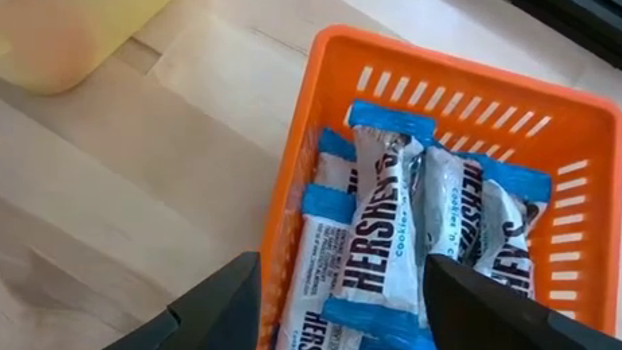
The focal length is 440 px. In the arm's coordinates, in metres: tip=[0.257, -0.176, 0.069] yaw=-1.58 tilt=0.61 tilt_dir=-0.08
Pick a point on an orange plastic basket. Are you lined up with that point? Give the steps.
Orange plastic basket: pixel (584, 166)
Spot straight below the gripper: (337, 287)
Error right in the image ≈ 0.093 m
Error up in the image ≈ 0.045 m
Image right, in the arm's axes = (cos(yaw), sin(yaw)) = (cos(-1.58), sin(-1.58)) = (-0.009, -1.000)
Image up, in the arm's axes = (-sin(yaw), cos(yaw)) = (1.000, -0.009)
Move = error right × image right + error up × image up = 0.093 × (-0.009, -1.000) + 0.045 × (1.000, -0.009) = (0.044, -0.093) m
New position = tip + move = (0.257, -0.176) + (0.044, -0.093) = (0.301, -0.269) m
Length of the move = √(0.044² + (-0.093)²) = 0.103 m
Lined up (within 0.02 m)? 0.103 ≥ 0.02, so no
